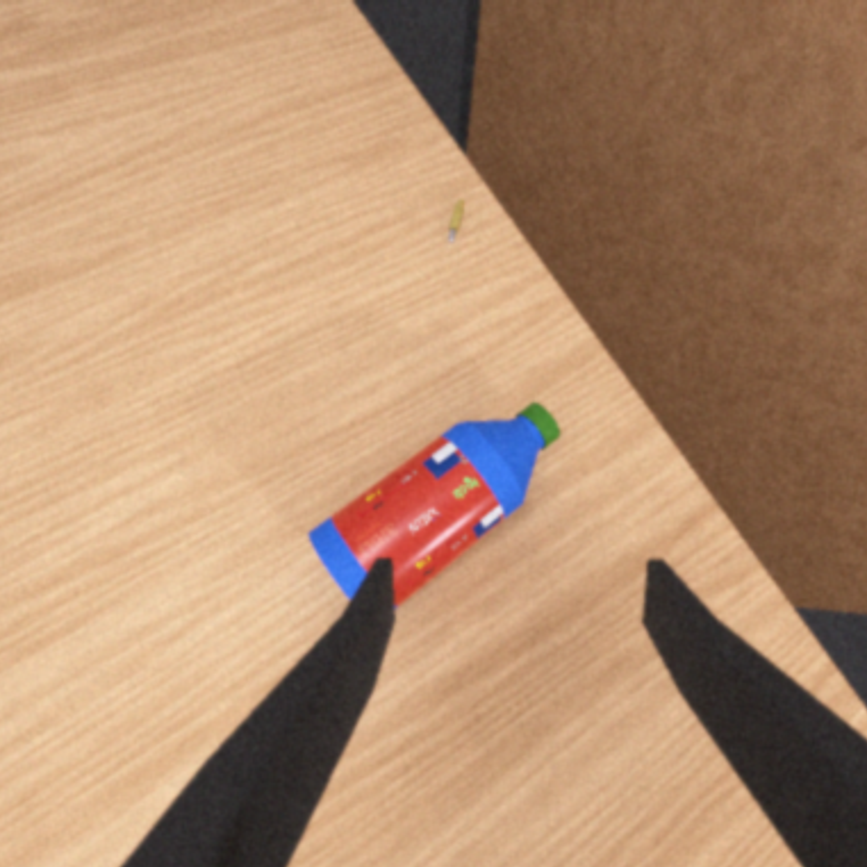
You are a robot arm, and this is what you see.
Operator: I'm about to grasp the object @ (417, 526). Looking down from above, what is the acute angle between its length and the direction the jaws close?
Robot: 39 deg
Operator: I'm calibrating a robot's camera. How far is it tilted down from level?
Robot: 74 deg
